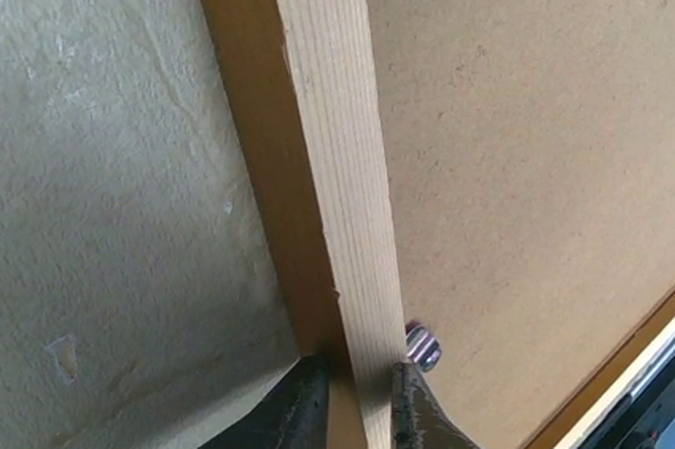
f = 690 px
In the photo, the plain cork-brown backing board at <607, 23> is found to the right of the gripper.
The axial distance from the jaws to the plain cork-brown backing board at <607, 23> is 7.8 cm.
